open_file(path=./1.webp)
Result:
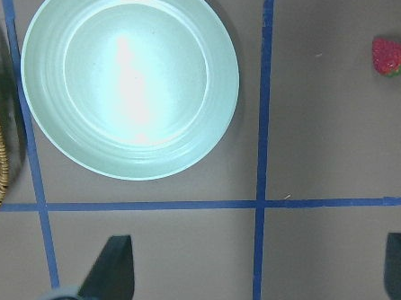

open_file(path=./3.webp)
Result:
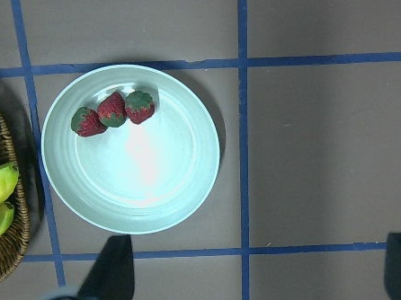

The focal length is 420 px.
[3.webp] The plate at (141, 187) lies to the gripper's left.
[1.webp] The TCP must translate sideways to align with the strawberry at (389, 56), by 13.0 centimeters right.
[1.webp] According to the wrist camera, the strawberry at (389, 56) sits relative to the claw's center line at 6.7 centimeters up.
